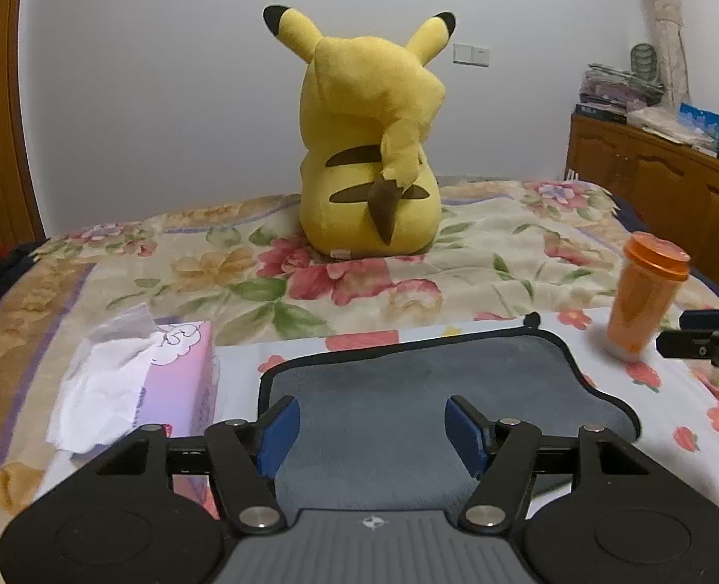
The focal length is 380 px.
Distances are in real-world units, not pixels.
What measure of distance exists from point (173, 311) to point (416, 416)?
0.364 meters

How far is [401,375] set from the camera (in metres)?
0.334

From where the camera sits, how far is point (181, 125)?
130.4 centimetres

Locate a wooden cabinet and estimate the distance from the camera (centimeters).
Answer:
[680,191], 102.8 centimeters

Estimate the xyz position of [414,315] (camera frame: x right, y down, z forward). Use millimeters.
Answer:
(67, 29, 469)

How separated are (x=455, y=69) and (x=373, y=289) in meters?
1.351

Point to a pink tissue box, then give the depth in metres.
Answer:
(166, 376), 0.254 metres

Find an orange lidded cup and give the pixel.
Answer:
(644, 298)

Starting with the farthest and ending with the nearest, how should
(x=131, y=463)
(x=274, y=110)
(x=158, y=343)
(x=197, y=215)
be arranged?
(x=274, y=110)
(x=197, y=215)
(x=158, y=343)
(x=131, y=463)

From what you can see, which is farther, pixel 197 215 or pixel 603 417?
pixel 197 215

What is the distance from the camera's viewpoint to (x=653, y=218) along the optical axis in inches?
47.01

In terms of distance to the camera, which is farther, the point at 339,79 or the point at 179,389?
the point at 339,79

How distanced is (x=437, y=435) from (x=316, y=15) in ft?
5.007

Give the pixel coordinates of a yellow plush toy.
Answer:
(371, 150)

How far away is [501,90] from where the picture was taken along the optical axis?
58.05 inches

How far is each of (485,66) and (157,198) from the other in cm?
151.3

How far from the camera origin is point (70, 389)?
0.210 m

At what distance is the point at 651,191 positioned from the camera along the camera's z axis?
118.1cm

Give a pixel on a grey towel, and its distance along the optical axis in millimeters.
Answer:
(401, 402), 304 millimeters

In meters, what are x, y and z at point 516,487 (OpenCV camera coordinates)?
(0.031, 0.039, 0.064)

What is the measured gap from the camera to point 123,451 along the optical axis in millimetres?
79

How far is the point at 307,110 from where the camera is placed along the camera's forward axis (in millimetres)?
554
